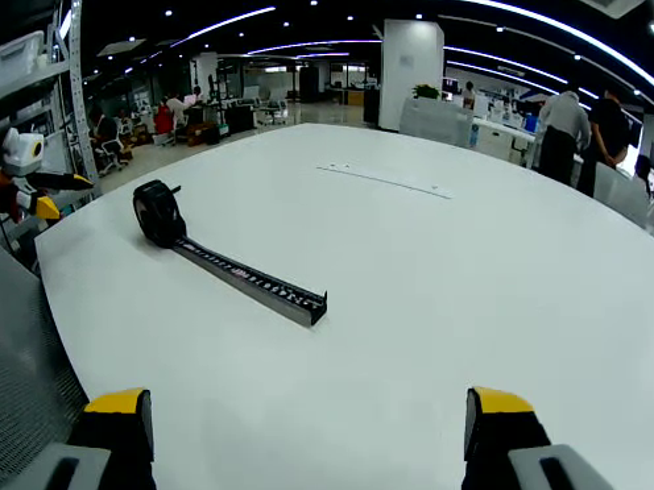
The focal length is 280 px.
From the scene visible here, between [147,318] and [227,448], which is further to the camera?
[147,318]

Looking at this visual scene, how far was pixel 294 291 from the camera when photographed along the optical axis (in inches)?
10.22

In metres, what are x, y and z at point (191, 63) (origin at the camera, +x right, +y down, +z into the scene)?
(-3.024, -4.298, 4.916)

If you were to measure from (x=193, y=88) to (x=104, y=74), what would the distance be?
7.733ft

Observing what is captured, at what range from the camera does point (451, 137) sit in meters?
1.45

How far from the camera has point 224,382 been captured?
185 millimetres

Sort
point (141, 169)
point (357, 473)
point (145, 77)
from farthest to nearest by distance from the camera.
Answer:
1. point (145, 77)
2. point (141, 169)
3. point (357, 473)

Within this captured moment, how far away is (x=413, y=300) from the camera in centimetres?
26.8

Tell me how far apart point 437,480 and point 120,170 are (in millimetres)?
4702

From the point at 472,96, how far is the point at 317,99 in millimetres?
3481

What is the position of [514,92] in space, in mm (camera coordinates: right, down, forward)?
(4372, -3568, 4630)

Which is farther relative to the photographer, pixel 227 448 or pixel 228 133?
pixel 228 133

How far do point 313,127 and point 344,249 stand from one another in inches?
37.36

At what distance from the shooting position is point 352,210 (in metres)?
0.44

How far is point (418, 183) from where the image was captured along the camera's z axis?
1.818ft

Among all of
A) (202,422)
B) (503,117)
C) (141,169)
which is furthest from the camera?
(503,117)

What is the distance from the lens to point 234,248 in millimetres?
340

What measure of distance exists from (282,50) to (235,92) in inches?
63.14

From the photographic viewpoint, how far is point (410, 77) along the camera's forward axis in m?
4.70

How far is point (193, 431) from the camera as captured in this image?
146 millimetres

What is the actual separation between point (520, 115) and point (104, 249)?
6.14 m

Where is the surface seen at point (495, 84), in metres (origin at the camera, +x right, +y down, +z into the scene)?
(4.078, -3.893, 4.983)

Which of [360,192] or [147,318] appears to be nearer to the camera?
[147,318]
